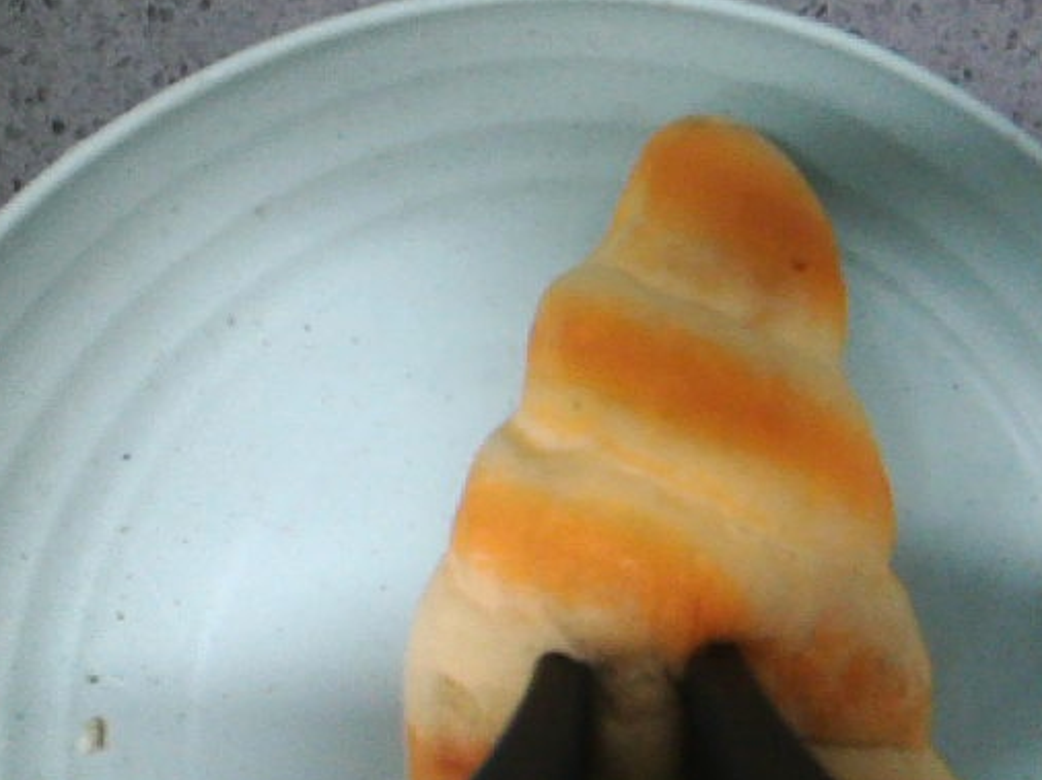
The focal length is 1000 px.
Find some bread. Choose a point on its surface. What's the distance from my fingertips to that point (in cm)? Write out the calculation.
Where the fingertips would meet: pixel (648, 729), depth: about 11.7 cm
Bread: pixel (682, 488), depth: about 11.9 cm
Forward = object depth - fingertip depth = 11.9 - 11.7 = 0.2 cm
Right of the fingertips: about 0.4 cm
Down from the fingertips: about -2.8 cm
Distance = sqrt(forward^2 + right^2 + down^2) = sqrt(0.2^2 + 0.4^2 + (-2.8)^2) = 2.8 cm
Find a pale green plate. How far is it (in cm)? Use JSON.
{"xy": [252, 311], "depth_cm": 15.1}
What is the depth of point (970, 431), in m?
0.171
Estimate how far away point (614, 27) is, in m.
0.144
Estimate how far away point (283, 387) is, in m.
0.153
